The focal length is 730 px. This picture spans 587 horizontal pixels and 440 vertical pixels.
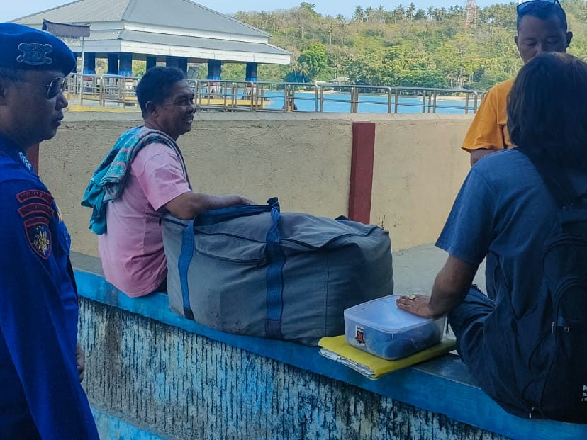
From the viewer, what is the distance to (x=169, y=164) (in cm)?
266

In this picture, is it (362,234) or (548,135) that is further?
(362,234)

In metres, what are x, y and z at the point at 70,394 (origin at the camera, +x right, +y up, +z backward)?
(-0.49, -0.38, -1.63)

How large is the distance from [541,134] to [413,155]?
20.2 ft

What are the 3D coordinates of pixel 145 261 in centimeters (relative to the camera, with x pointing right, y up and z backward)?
(-58, -16, -289)

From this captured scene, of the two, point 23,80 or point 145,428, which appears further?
point 145,428

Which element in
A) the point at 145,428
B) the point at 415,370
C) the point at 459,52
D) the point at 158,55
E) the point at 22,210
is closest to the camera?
the point at 22,210

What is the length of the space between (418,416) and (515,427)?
0.31m

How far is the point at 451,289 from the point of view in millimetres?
1977

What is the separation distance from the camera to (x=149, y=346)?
9.83ft

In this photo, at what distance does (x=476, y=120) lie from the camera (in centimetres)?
334

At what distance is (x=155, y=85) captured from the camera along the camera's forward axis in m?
2.85

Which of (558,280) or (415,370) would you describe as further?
(415,370)

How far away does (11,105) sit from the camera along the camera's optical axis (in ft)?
5.65

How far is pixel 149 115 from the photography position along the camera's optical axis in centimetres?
290

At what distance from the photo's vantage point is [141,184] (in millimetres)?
2688

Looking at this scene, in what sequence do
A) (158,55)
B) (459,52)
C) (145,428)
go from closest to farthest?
(145,428)
(158,55)
(459,52)

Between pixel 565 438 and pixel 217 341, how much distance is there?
128cm

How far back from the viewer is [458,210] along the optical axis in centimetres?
188

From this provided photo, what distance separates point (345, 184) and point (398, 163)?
834 mm

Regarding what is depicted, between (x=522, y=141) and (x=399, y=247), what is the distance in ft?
20.7

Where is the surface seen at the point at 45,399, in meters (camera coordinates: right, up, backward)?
(-0.53, -0.38, -1.61)

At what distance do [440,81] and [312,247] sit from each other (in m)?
49.1
